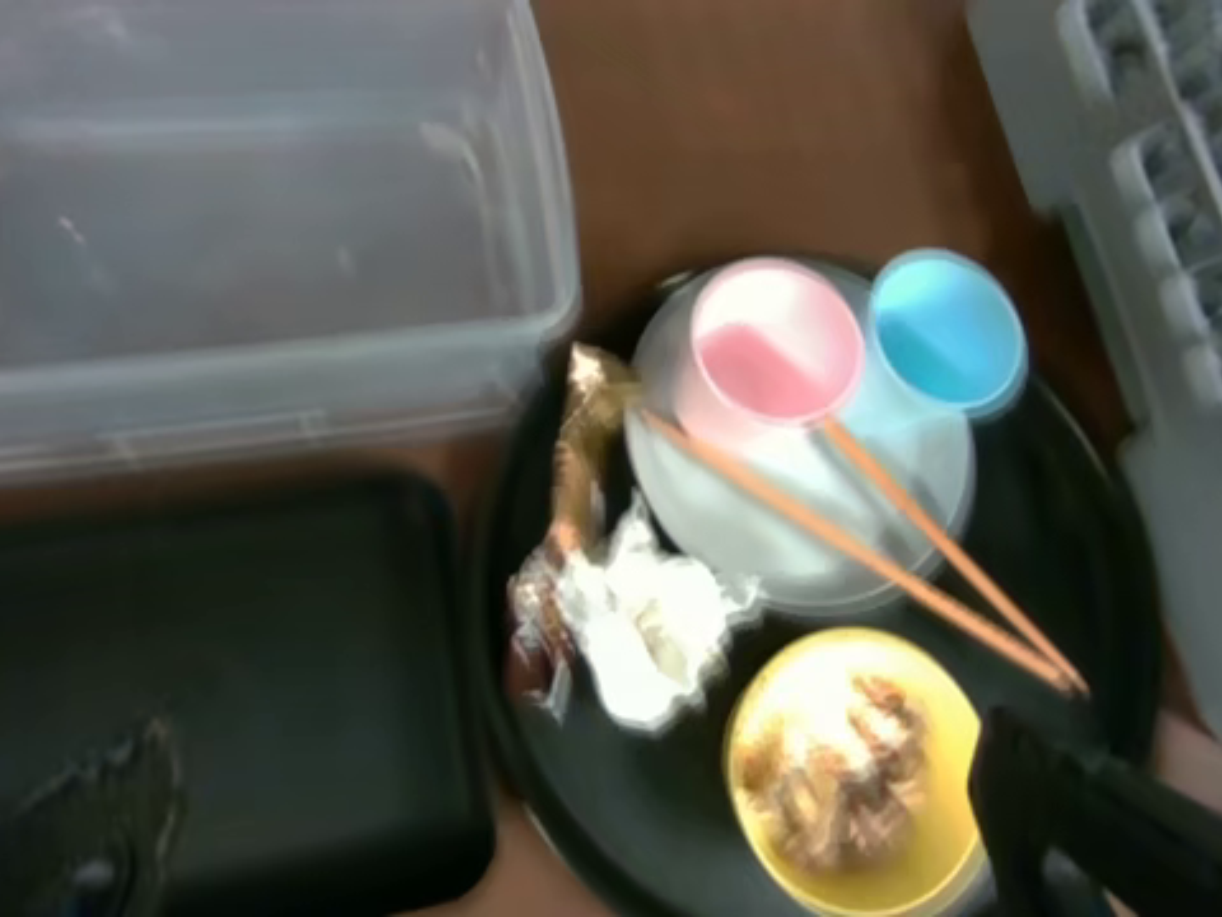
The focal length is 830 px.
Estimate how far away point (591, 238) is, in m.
0.467
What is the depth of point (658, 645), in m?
0.385
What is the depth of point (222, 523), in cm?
39.3
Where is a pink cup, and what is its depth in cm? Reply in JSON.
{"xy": [775, 340], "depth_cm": 39.7}
